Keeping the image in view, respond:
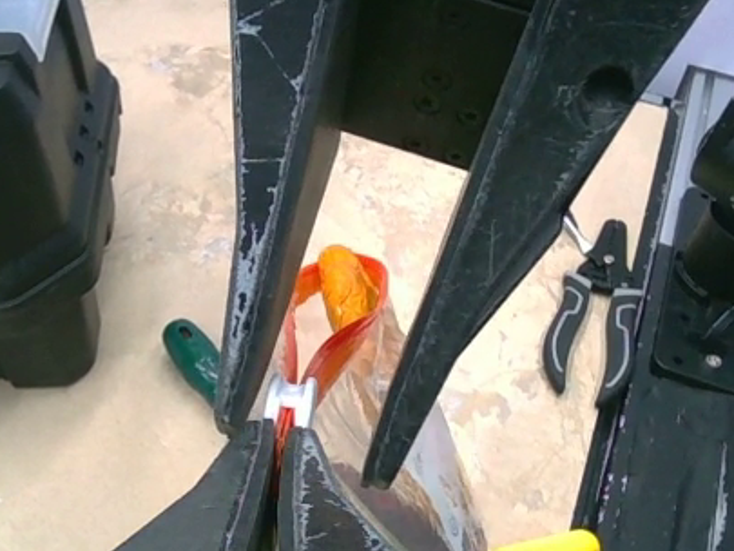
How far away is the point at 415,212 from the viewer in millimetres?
613

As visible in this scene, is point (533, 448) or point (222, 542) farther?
point (533, 448)

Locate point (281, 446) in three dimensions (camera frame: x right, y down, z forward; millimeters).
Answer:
(-14, 29, 130)

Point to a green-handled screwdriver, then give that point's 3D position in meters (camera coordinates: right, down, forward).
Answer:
(189, 359), at (-0.108, 0.051, 0.469)

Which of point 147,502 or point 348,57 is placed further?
point 147,502

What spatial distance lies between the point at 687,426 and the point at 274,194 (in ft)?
1.396

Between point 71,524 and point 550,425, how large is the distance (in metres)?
0.287

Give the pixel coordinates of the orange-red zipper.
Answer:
[338, 350]

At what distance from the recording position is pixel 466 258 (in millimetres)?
131

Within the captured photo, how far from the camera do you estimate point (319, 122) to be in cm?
13.6

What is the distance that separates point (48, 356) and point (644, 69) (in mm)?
397

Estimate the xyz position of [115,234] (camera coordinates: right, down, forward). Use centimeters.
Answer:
(-18.6, -3.0, 56.6)

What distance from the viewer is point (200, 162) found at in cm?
63.0

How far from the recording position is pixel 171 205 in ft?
1.944

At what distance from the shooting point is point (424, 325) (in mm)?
135

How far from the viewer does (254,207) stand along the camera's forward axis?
0.135 meters

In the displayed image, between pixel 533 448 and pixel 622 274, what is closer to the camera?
pixel 533 448

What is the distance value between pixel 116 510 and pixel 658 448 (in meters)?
0.320

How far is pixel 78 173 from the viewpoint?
0.417 metres
